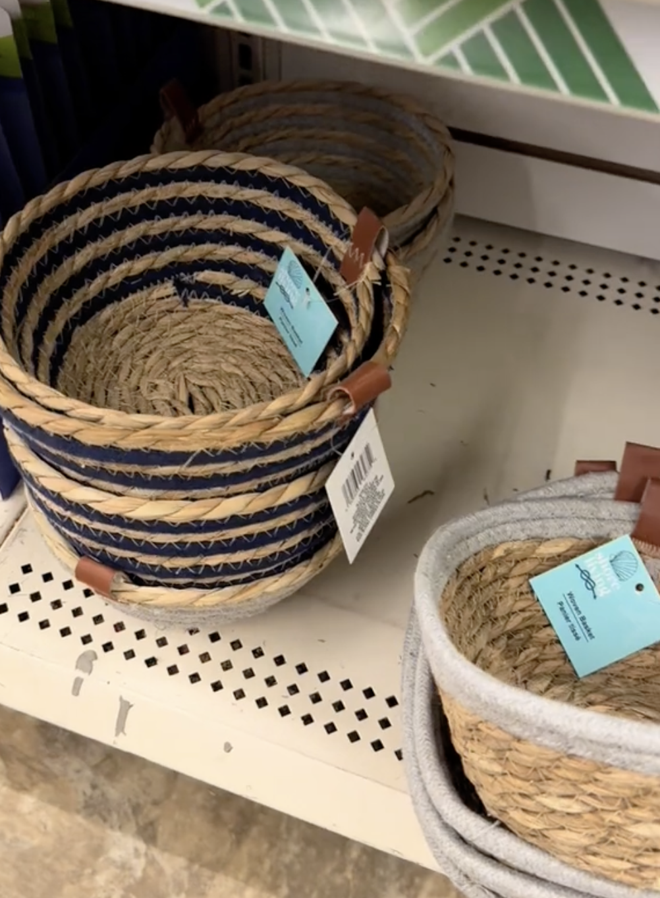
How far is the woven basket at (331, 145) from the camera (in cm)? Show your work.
Edges: (164, 86), (450, 225)
Physical span ≈ 31.3 cm
Span in pixels = √((450 - 164)² + (225 - 86)²) = 318 px
Focal length ≈ 970 px
Depth = focal length × physical span / span in pixels = 970 × 31.3 / 318 = 95.5 cm
